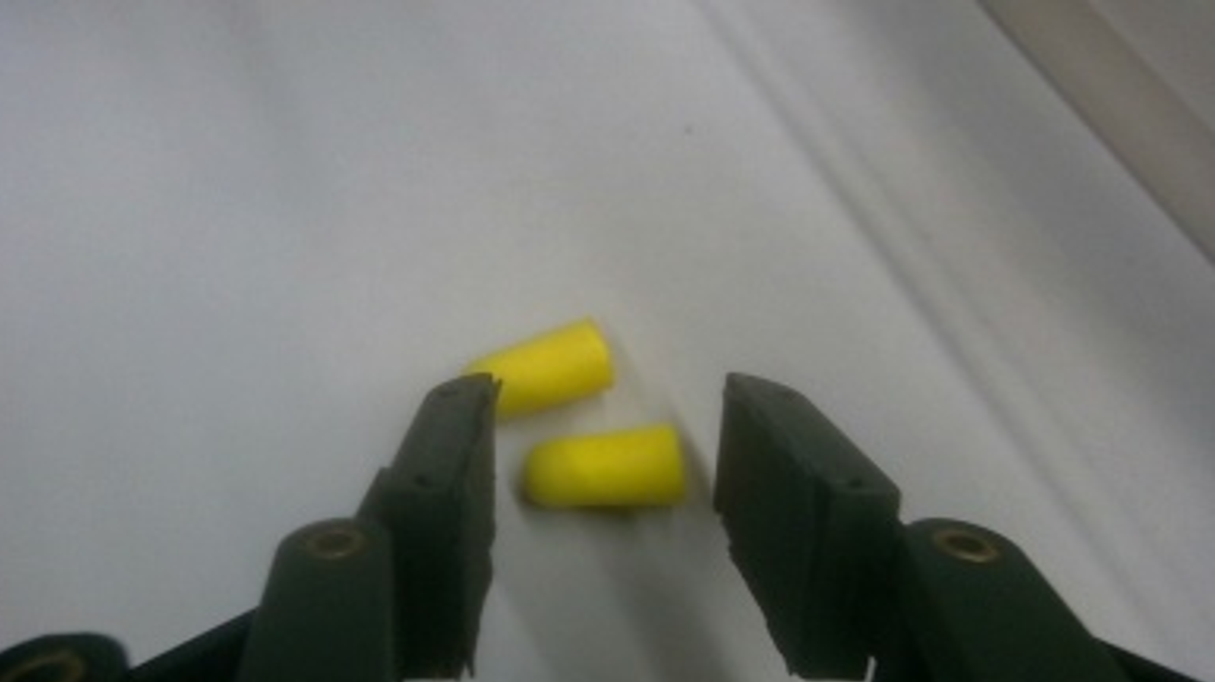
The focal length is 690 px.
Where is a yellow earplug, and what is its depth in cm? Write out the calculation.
Position in the image: (616, 468)
Endpoints: (524, 472), (678, 463)
Size in the image = sqrt((678 - 524)^2 + (472 - 463)^2) = 154 px
Actual size ≈ 2.5 cm
Distance = focal length * actual size / size in the image = 690 * 2.5 / 154 = 11.2 cm
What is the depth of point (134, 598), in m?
0.107
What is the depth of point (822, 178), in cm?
13.6
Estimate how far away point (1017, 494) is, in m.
0.117
